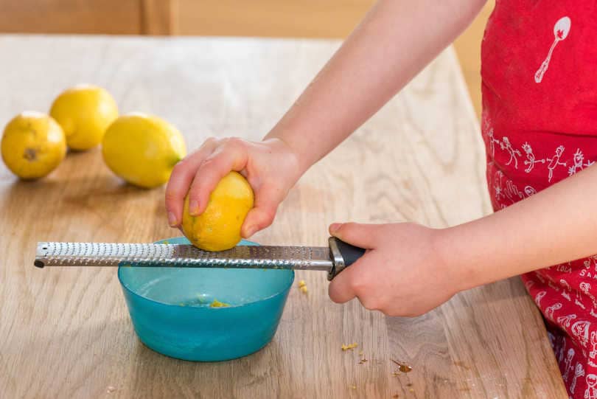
Is the separation between the microplane grater near [198, 257] and the camera under 200 centimetres? True or false?
Answer: true
How far back from the lens is the whole lemon near [142, 149]? Reply in plain English.
Answer: The camera sees the whole lemon near [142, 149] at a depth of 121.8 centimetres.
how much behind the spot at pixel [585, 200] is the spot at pixel [225, 73]
Reply in plain English.
Answer: The additional distance from the camera to the spot at pixel [225, 73], beyond the spot at pixel [585, 200], is 55.5 centimetres.
Looking at this photo, what's the depth of the teal plastic bowl near [191, 311]? Reply in plain English.
Answer: The range from the camera to the teal plastic bowl near [191, 311] is 95.6 centimetres.
How far does the camera sit from the spot at pixel [399, 118]? Reply in plain English.
Answer: The spot at pixel [399, 118] is at a depth of 141.2 centimetres.
Can you estimate how far the teal plastic bowl near [191, 311] is from the microplane grater near [198, 257]? Reply in plain English.
Answer: The distance from the microplane grater near [198, 257] to the teal plastic bowl near [191, 311] is 5.0 centimetres.
Say how far the spot at pixel [399, 118] is from the whole lemon near [142, 149]. Reply in plain English.
Answer: The straight-line distance between the spot at pixel [399, 118] and the whole lemon near [142, 149] is 32.9 centimetres.
i need the depth for the spot at pixel [537, 78]
Reply in plain English.
Answer: As far as I can tell, the spot at pixel [537, 78] is 107.0 centimetres from the camera.
